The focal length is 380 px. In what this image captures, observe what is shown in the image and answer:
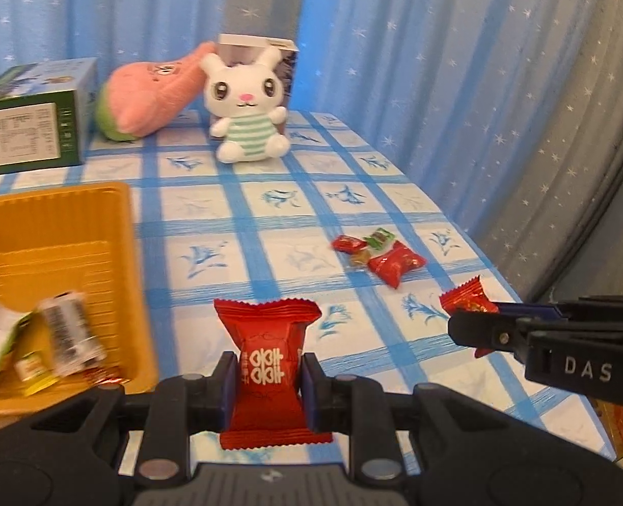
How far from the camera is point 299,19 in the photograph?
2.377 feet

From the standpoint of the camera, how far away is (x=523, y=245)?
124.8 centimetres

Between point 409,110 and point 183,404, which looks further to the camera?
point 409,110

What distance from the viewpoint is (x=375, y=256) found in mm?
484

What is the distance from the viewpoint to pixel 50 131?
45.0cm

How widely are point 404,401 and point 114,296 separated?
0.331 meters

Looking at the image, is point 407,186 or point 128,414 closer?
point 128,414

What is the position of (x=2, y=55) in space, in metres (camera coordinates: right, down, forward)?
(-0.743, -0.510, 0.609)

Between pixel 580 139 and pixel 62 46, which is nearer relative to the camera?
pixel 62 46

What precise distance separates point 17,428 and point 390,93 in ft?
3.128

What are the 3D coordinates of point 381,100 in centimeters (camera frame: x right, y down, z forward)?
(17.8, -37.5, 87.2)

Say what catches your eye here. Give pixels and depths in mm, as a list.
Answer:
- flat red packet (267, 369): 133 mm
- white rabbit toy (243, 109): 546 mm
- checked tablecloth (199, 221): 461 mm
- orange tray (42, 211): 346 mm
- green box (26, 119): 420 mm
- pink plush (151, 94): 544 mm

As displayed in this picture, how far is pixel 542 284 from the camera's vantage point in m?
1.282

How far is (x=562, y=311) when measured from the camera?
0.180 metres

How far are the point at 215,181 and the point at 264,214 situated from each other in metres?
0.103

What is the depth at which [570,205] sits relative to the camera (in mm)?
1093

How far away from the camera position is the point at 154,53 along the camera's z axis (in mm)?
743

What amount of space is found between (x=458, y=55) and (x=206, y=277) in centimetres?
78.3
